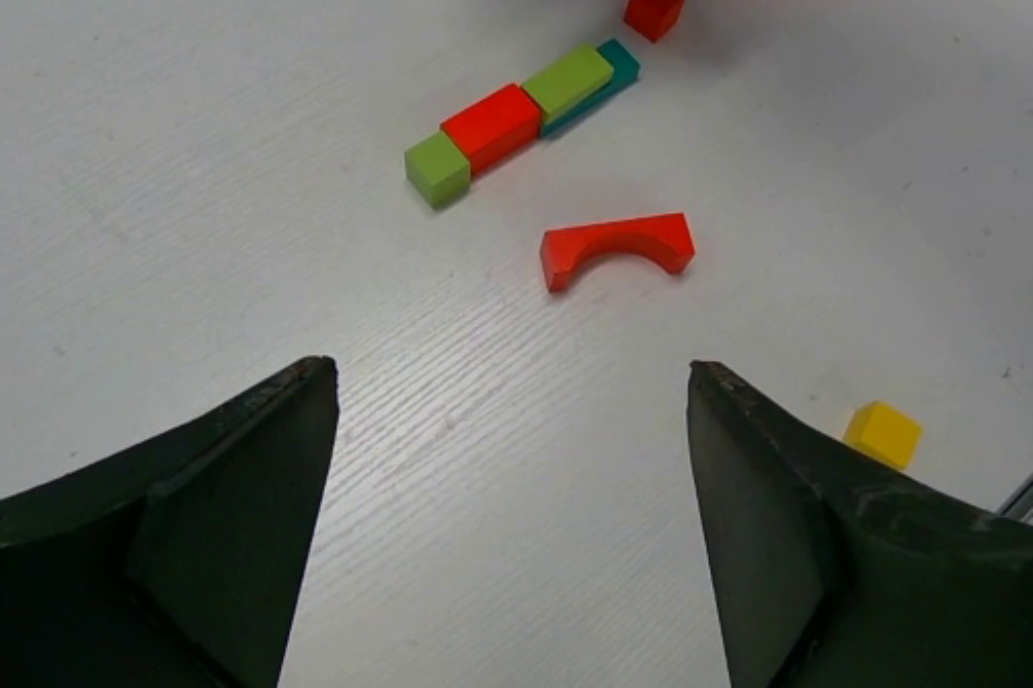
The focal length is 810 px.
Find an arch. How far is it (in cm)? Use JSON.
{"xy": [617, 247], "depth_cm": 42.8}
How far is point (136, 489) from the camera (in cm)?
8.5
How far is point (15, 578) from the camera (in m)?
0.06
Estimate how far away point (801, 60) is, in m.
0.50
